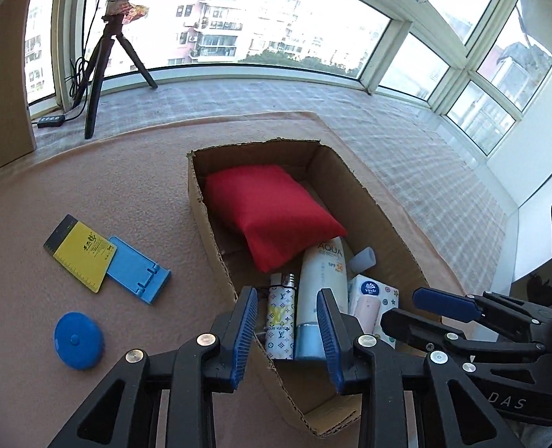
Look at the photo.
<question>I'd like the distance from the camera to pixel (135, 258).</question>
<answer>200 mm.</answer>
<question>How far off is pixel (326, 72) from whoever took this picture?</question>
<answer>Depth: 659 mm.</answer>
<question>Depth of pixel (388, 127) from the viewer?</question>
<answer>It's roughly 595 mm from the lens.</answer>
